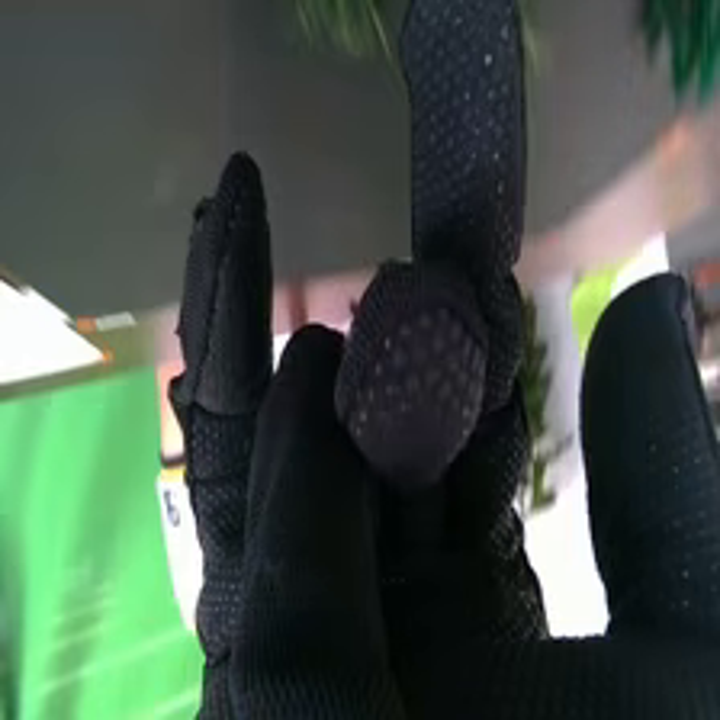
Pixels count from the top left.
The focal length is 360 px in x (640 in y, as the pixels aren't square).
1. Which lies at the greater depth: the spot at pixel (101, 634) or the spot at pixel (72, 319)?
The spot at pixel (101, 634).
2. Measure the spot at pixel (17, 258) to the spot at pixel (24, 126), straight line. In metres, please.
0.075 m.
3. Is the spot at pixel (17, 258) less than 0.32 m from the camera?
Yes.
4. Guess how far the spot at pixel (24, 126) is from the lens. In metres, please.
0.135 m.
5. Roughly how far is the spot at pixel (165, 136) from the spot at pixel (72, 319) in the actual scene? In metres, please.
0.150 m.
6. Depth to the spot at pixel (4, 461), please. In metres, please.
1.017 m.
7. How much distance separates the camera from the spot at pixel (168, 638)? In metres, please.
1.147 m.
8. Would the spot at pixel (165, 136) be more than 0.2 m from the camera in this shot?
No.
